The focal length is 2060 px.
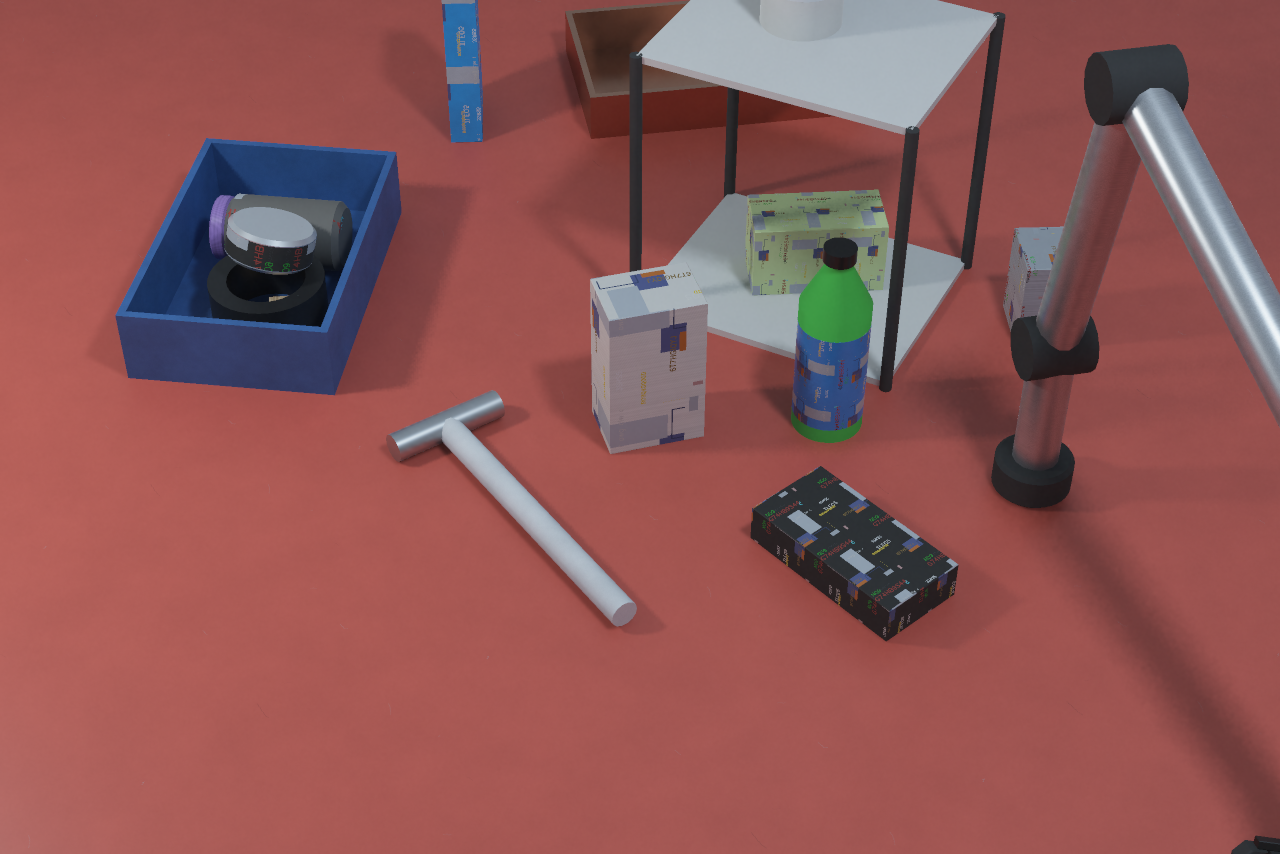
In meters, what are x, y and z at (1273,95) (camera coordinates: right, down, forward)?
(0.718, -0.376, 2.337)

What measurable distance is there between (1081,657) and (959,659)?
0.100 meters

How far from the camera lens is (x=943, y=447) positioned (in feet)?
6.176

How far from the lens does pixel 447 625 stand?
1.713 m

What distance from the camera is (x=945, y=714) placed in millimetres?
1641

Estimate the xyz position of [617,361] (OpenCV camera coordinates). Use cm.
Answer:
(-2.0, -5.7, 180.4)

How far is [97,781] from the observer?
1588 millimetres

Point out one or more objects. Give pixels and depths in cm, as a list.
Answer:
- box (854,552): 172.7 cm
- hammer (511,495): 179.7 cm

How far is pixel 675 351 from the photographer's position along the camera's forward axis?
1816 millimetres

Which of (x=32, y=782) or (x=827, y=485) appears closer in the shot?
(x=32, y=782)

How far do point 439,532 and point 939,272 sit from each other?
1.976 ft

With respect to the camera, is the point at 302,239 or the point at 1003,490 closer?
the point at 1003,490

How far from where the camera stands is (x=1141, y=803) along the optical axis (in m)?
1.574

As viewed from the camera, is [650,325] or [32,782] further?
[650,325]

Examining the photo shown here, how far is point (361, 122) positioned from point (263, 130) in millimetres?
108

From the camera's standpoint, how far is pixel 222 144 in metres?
2.122

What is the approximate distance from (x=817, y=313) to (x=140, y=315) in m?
0.625

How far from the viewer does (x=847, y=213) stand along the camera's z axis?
201.4cm
